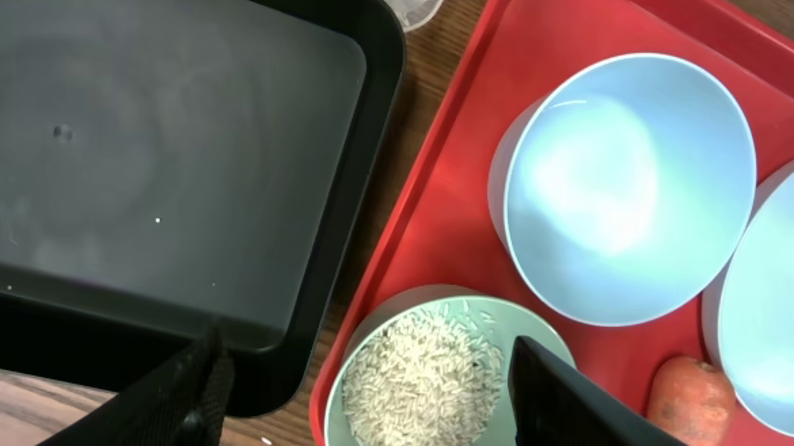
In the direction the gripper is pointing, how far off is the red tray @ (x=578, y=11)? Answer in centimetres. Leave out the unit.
17.1
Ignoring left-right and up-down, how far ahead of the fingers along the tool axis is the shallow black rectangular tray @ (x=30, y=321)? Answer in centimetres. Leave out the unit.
8.8
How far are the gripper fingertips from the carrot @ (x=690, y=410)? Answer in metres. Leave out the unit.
0.235
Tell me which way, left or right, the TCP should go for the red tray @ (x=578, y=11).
right
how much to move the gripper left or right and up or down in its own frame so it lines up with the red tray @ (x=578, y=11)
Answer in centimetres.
10.6 right, 6.2 up
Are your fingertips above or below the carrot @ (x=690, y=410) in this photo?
Above.
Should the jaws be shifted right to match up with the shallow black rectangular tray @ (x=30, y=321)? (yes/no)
No.
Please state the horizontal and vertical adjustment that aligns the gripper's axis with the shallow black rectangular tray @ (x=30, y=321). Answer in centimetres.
15.8 left, 6.8 down
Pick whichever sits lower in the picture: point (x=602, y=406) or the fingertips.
Point (x=602, y=406).
